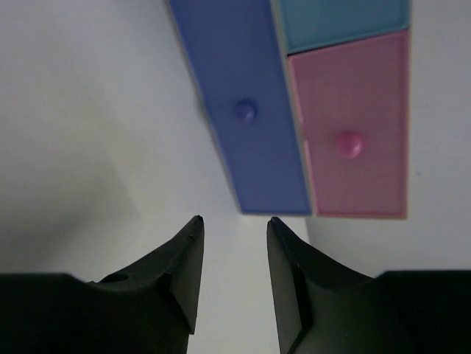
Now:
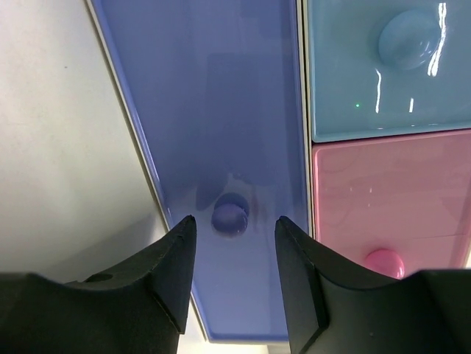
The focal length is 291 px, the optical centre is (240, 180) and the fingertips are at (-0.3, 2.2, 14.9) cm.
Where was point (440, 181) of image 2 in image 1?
[377, 75]
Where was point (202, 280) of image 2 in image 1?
[234, 159]
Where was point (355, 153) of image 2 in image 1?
[315, 59]
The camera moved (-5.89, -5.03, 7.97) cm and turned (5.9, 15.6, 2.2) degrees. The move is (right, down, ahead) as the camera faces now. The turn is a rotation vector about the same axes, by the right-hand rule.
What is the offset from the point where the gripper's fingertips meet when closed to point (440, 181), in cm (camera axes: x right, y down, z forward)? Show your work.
Match in image 1: (377, 75)
Lens distortion: small
With the camera's turn undone = (377, 75) rotated by (-5.9, -15.6, -2.2) degrees = (284, 112)
Shift in x = 284 - 440 = -156 px
Pixels from centre = 284 - 240 = 44 px
Depth = (focal length · move right - pixels from centre · move ahead) / shift = (291 · (-5.89) - 44 · 7.97) / (-156) = (-1713.99 - 350.68) / (-156) = -2064.67 / (-156) = 13.2 cm
Right of the camera = (x - centre x) · depth / focal length = (440 - 240) · 13.2 / 291 = 9.1 cm
Down from the camera = (y - centre y) · depth / focal length = (181 - 180) · 13.2 / 291 = 0.0 cm
From the fingertips = (right, down, depth) - fingertips = (9.1, 0.0, 13.2) - (-0.3, 2.2, 14.9) = (9.4, -2.2, -1.7) cm
Between the fingers? no
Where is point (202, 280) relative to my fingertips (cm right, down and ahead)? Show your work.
Match in image 1: (234, 159)
Lens distortion: small
With the camera's turn undone = (234, 159) rotated by (-5.9, -15.6, -2.2) degrees = (152, 191)
Shift in y = 191 - 280 = -89 px
Pixels from centre = 191 - 180 = 11 px
Depth = (focal length · move down - pixels from centre · move ahead) / shift = (291 · (-5.03) - 11 · 7.97) / (-89) = (-1463.73 - 87.67) / (-89) = -1551.4 / (-89) = 17.4 cm
Right of the camera = (x - centre x) · depth / focal length = (202 - 240) · 17.4 / 291 = -2.3 cm
Down from the camera = (y - centre y) · depth / focal length = (280 - 180) · 17.4 / 291 = 6.0 cm
From the fingertips = (right, down, depth) - fingertips = (-2.3, 6.0, 17.4) - (-0.3, 2.2, 14.9) = (-2.0, 3.8, 2.5) cm
Between the fingers? no
